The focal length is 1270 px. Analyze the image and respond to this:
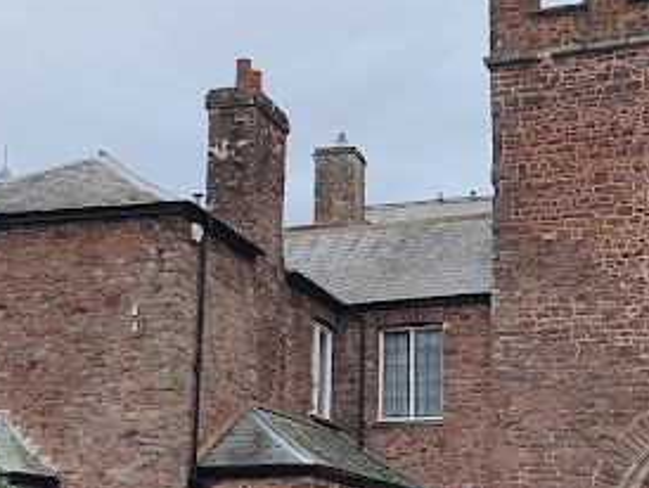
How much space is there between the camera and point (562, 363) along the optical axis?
58.7 feet

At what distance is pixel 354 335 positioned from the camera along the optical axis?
24443mm

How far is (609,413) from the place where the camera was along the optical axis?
17.5 metres

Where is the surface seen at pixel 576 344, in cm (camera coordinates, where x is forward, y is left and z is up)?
(1787, -358, -143)

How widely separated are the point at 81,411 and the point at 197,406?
1722 mm

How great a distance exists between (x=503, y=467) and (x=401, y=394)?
20.4ft

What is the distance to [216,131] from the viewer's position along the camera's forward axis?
71.5 feet

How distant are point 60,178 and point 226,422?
16.8 ft

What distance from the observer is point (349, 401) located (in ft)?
78.7

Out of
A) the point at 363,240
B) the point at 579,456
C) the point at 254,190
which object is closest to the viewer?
the point at 579,456

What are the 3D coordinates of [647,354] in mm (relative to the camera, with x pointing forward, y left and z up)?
(17467, -4487, -1531)

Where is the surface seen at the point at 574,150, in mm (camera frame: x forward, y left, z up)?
(18619, -3670, 1368)

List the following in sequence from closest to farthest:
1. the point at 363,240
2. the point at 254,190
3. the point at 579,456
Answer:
the point at 579,456 → the point at 254,190 → the point at 363,240

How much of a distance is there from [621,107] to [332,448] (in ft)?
24.0

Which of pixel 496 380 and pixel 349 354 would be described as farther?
pixel 349 354

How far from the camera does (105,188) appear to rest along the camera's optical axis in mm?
20493

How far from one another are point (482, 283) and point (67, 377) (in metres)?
8.26

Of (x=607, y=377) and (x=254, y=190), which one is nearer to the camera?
(x=607, y=377)

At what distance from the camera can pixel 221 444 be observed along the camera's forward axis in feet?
63.7

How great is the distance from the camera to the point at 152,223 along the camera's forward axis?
19226 mm

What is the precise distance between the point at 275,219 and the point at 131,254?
3.49 metres

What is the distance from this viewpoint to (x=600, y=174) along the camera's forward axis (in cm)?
1836

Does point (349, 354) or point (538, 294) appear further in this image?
point (349, 354)
